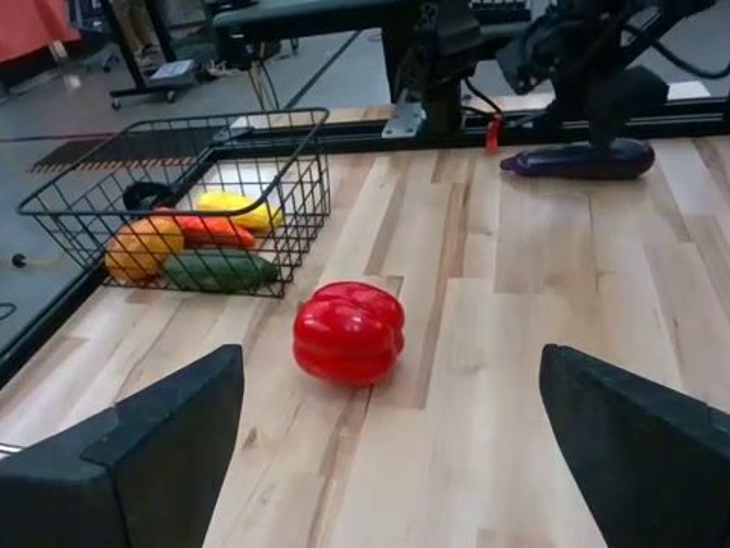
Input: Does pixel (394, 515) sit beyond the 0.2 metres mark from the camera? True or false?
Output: True.
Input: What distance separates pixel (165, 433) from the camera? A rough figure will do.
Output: Approx. 0.07 metres.
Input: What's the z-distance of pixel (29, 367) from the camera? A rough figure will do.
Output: Approx. 0.48 metres.
